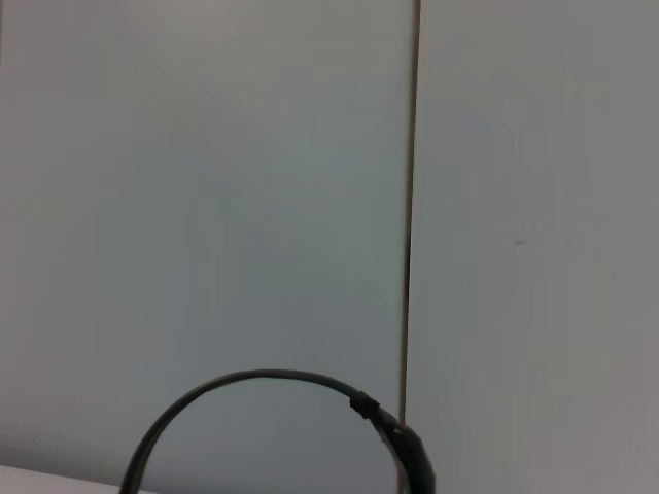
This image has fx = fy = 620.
Operator: Guess how far the surface at 140,36 is from the lens. [cm]
Robot: 53.4 centimeters
Operator: What's the depth of the surface at 183,436 in this frame (cm)?
Robot: 52.6 centimeters
Operator: In this image, which is closer: the surface at 423,243 or the surface at 186,31?
Robot: The surface at 423,243
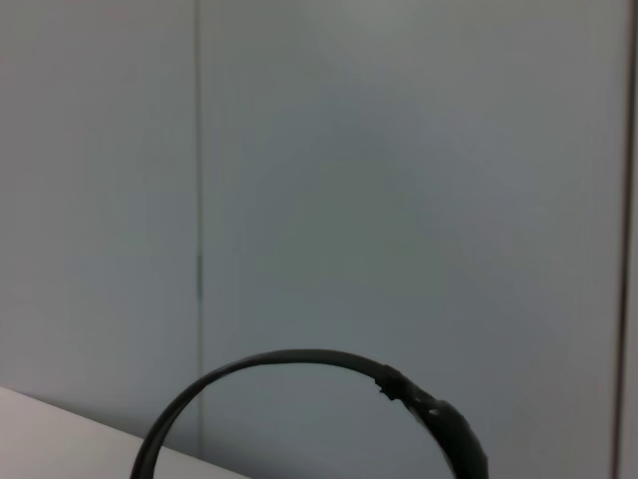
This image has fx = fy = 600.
Operator: Guess how far the surface at 526,249 is from the lens. [cm]
Robot: 41.2 centimeters
Operator: What's the depth of the surface at 426,58 in this frame (cm)?
Robot: 45.0 centimeters
Operator: In this image, which is closer: the surface at 591,297 or the surface at 85,139?
Robot: The surface at 591,297
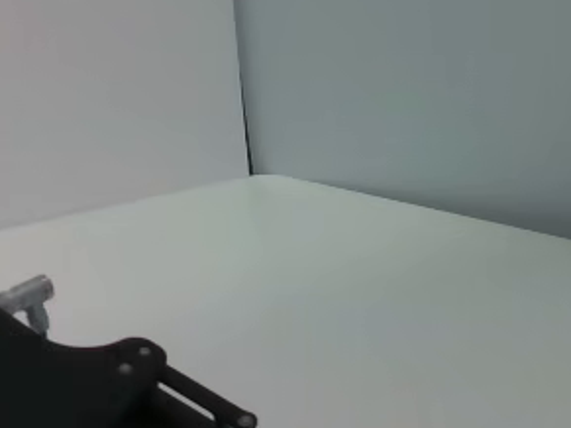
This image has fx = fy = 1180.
Operator: Guess how far the surface at 16,91 is from the lens. [cm]
Robot: 90.6 centimeters
Operator: What's the depth of the surface at 362,383 in this frame (cm)?
Robot: 54.4 centimeters
